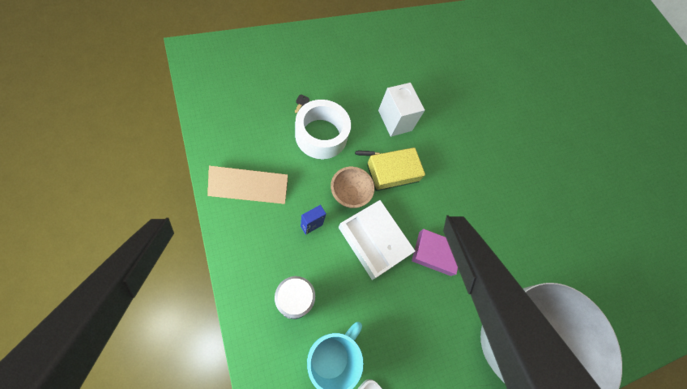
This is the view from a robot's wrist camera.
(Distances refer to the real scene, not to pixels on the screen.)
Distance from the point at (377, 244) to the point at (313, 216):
12.8 cm
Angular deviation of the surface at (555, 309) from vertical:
15 deg
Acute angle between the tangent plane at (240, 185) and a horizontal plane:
34 deg
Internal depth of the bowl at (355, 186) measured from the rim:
3.0 cm
